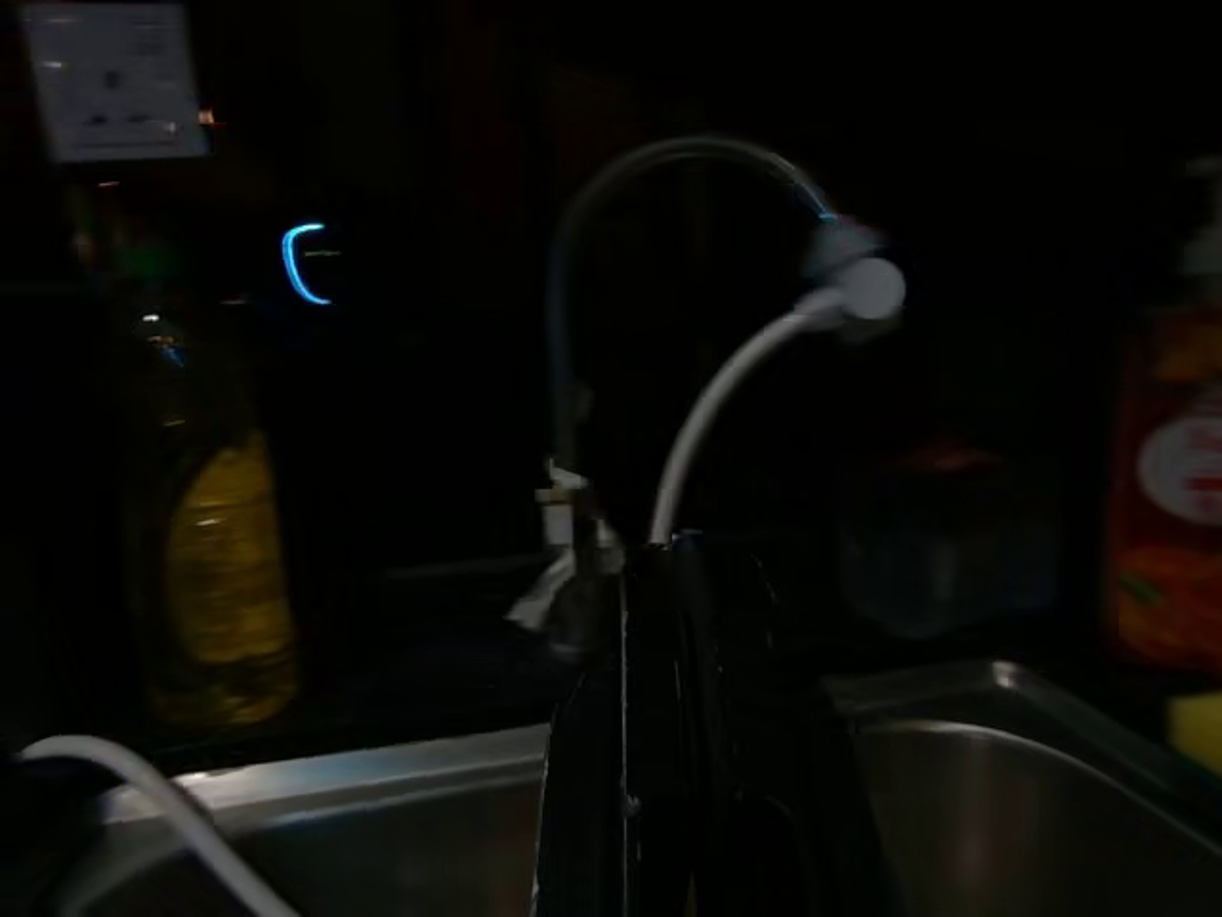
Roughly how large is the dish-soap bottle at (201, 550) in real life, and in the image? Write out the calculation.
Actual span: about 26.6 cm
Edges: (159, 239), (226, 725)
Apparent span = sqrt((226 - 159)^2 + (725 - 239)^2) = 491 px
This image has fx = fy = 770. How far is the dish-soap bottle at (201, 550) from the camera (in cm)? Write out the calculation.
Depth = focal length * actual span / apparent span = 770 * 26.6 / 491 = 41.7 cm
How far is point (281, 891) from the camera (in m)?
0.37
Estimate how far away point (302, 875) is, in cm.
37.7
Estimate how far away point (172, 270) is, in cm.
40.3
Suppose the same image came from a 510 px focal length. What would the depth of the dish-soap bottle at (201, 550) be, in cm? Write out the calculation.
Depth = focal length * actual span / apparent span = 510 * 26.6 / 491 = 27.6 cm
